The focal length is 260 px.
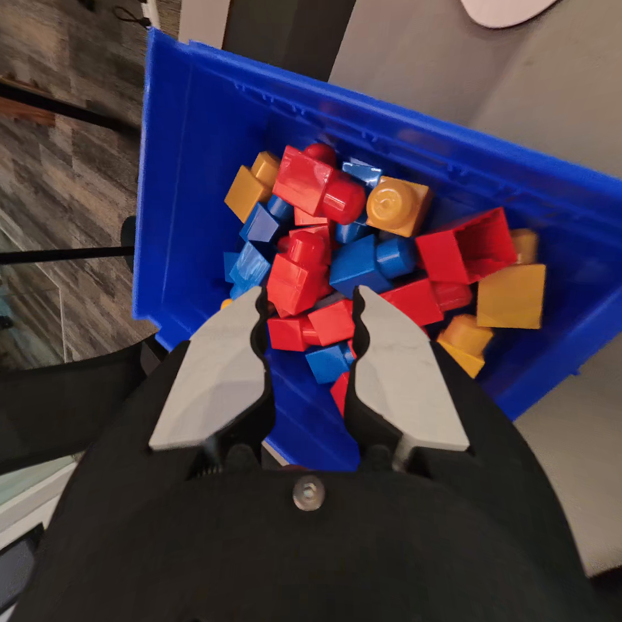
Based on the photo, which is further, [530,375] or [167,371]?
[530,375]

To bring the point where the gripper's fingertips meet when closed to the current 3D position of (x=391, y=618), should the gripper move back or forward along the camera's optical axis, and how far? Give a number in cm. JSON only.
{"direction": "back", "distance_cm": 10.6}

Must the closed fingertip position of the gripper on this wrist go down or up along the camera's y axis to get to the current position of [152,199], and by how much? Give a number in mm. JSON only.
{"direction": "up", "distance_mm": 76}

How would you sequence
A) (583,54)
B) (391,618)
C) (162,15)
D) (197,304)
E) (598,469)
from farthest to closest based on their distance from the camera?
1. (162,15)
2. (197,304)
3. (598,469)
4. (583,54)
5. (391,618)

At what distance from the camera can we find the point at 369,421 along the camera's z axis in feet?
0.222

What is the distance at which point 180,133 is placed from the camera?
0.190 m

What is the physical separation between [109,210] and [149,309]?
1.938 m

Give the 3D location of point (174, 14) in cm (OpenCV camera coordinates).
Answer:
(-56.4, -122.8, 108.0)

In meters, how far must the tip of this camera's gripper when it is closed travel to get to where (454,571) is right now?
0.116

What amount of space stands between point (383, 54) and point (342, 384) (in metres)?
0.248

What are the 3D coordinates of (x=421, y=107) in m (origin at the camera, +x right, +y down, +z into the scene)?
(0.077, -0.142, 0.182)

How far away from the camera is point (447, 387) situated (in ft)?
0.245

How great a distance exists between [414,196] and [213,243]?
0.647 ft

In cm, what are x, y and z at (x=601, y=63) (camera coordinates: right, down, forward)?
(15.5, -13.2, 13.9)

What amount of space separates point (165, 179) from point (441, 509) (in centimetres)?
24.6

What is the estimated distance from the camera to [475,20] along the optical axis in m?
0.156

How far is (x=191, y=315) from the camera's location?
0.885ft

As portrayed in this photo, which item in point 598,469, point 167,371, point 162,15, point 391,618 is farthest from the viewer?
point 162,15

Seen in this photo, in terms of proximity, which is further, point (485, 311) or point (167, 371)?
point (485, 311)

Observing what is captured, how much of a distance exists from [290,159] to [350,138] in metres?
0.039

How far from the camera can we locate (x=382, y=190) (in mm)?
151

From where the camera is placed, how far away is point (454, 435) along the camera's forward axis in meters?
0.062

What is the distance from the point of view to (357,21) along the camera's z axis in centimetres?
18.7

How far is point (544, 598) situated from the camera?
0.038m

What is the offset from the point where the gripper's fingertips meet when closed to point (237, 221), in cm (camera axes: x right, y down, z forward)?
(-7.8, -8.5, 13.3)

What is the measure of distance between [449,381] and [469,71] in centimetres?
20.3

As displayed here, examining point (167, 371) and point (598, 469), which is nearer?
point (167, 371)
